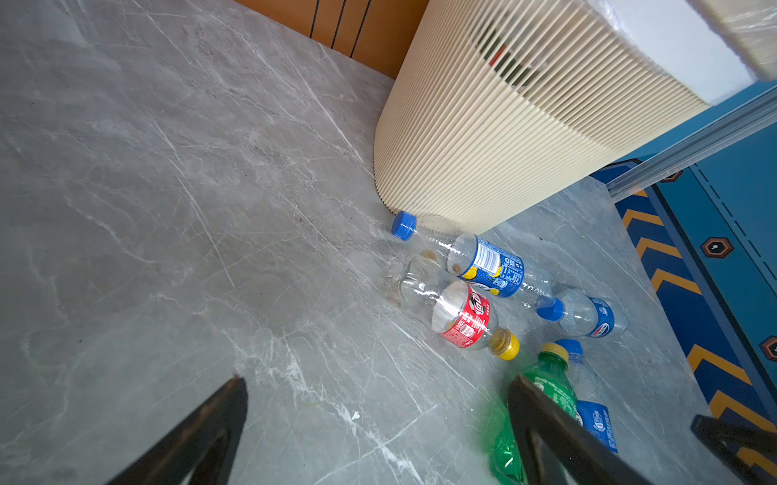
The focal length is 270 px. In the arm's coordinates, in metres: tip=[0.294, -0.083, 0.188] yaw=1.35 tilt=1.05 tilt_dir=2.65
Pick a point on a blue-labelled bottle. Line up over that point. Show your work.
Blue-labelled bottle: at (586, 317)
Where the gripper would land: (287, 402)
Error right in the image ≈ 0.369 m
Error up in the image ≈ 0.092 m
Image right, in the arm's axes = (cos(yaw), sin(yaw)) = (cos(1.35), sin(1.35)) = (0.219, 0.976)
Image up, in the arm's axes = (-sin(yaw), cos(yaw)) = (-0.976, 0.219)
Move = error right * image right + error up * image up = 0.369 * (0.219, 0.976) + 0.092 * (-0.976, 0.219) = (-0.009, 0.380) m
New position = tip + move = (0.294, -0.083) + (-0.009, 0.380) = (0.285, 0.297) m
Distance to move = sqrt((-0.009)^2 + 0.380^2) = 0.380 m
Lined up before moving (within 0.02 m)? 0.380 >= 0.02, so no
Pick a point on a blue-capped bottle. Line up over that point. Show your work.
Blue-capped bottle: at (508, 275)
Where the gripper would land: (287, 402)
Error right in the image ≈ 0.232 m
Error up in the image ≈ 0.126 m
Image right, in the arm's axes = (cos(yaw), sin(yaw)) = (cos(1.35), sin(1.35)) = (0.219, 0.976)
Image up, in the arm's axes = (-sin(yaw), cos(yaw)) = (-0.976, 0.219)
Move = error right * image right + error up * image up = 0.232 * (0.219, 0.976) + 0.126 * (-0.976, 0.219) = (-0.072, 0.254) m
New position = tip + move = (0.294, -0.083) + (-0.072, 0.254) = (0.222, 0.171) m
Distance to move = sqrt((-0.072)^2 + 0.254^2) = 0.264 m
Lined up before moving (within 0.02 m)? 0.264 >= 0.02, so no
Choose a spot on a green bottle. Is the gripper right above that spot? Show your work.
Green bottle: at (546, 372)
Where the gripper would land: (287, 402)
Error right in the image ≈ 0.268 m
Error up in the image ≈ 0.025 m
Image right, in the arm's axes = (cos(yaw), sin(yaw)) = (cos(1.35), sin(1.35)) = (0.219, 0.976)
Image up, in the arm's axes = (-sin(yaw), cos(yaw)) = (-0.976, 0.219)
Move = error right * image right + error up * image up = 0.268 * (0.219, 0.976) + 0.025 * (-0.976, 0.219) = (0.034, 0.267) m
New position = tip + move = (0.294, -0.083) + (0.034, 0.267) = (0.328, 0.184) m
Distance to move = sqrt(0.034^2 + 0.267^2) = 0.269 m
Lined up (within 0.02 m)? 0.269 >= 0.02, so no
